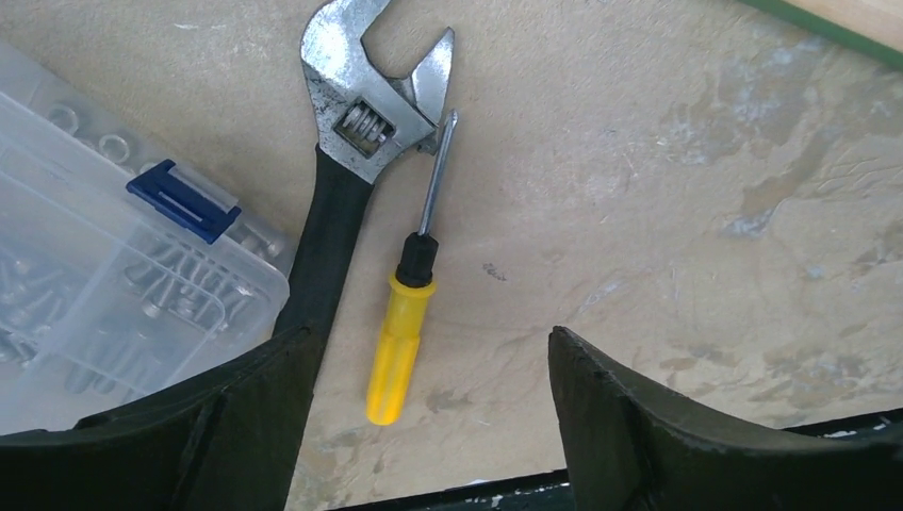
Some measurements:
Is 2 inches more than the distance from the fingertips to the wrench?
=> Nope.
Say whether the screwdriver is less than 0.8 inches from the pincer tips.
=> Nope.
